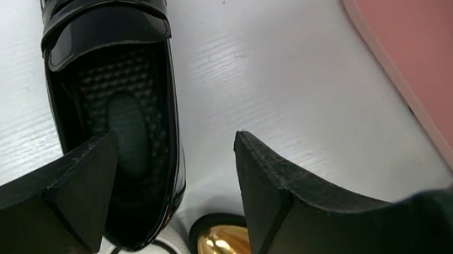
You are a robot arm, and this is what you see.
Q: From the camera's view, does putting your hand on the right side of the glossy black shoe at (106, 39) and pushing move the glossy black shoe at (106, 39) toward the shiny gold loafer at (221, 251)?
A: no
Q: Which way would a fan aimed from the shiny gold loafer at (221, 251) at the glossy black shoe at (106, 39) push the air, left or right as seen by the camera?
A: left
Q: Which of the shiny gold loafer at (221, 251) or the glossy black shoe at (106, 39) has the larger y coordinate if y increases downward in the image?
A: the shiny gold loafer
